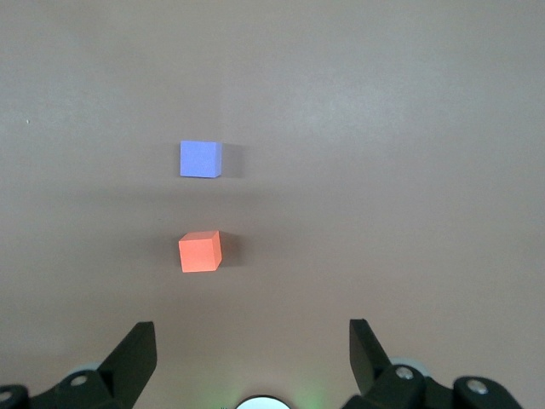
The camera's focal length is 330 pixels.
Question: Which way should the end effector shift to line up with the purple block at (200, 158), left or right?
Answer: Left

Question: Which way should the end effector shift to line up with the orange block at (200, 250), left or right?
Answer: Left

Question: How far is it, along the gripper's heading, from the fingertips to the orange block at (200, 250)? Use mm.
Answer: About 424 millimeters

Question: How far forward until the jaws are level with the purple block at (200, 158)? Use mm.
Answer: About 406 millimeters

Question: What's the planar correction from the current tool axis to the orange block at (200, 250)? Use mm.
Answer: 118 millimeters left and 70 millimeters down

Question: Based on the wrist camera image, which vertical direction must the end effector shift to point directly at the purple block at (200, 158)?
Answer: Up

